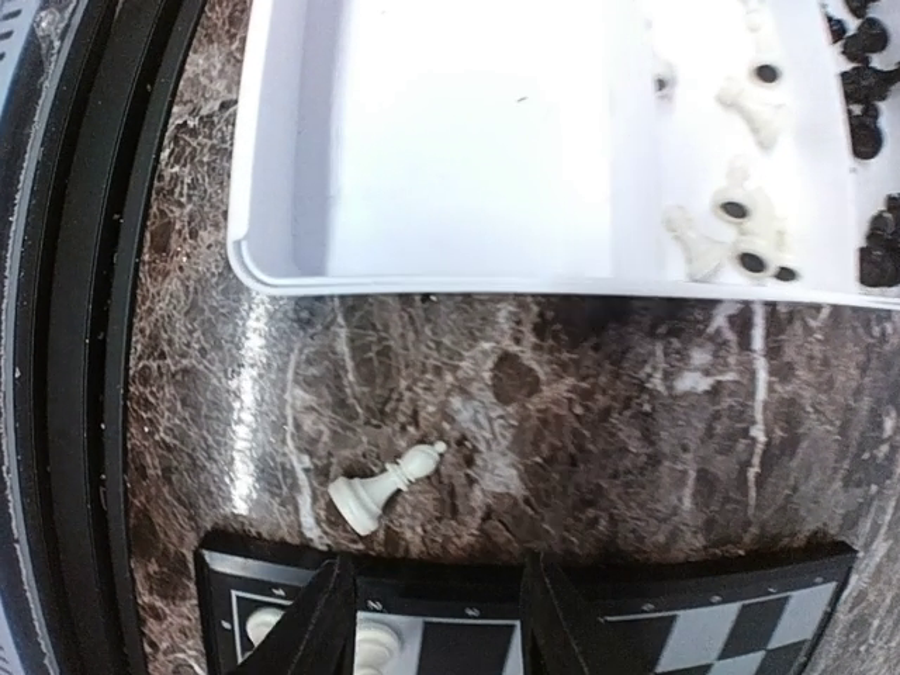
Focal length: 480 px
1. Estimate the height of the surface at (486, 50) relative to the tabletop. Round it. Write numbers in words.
Zero centimetres
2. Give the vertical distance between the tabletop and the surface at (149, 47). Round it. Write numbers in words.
Zero centimetres
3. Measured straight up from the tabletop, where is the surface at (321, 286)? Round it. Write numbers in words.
Four centimetres
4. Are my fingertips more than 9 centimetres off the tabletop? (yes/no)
No
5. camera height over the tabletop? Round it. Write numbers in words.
Fifteen centimetres
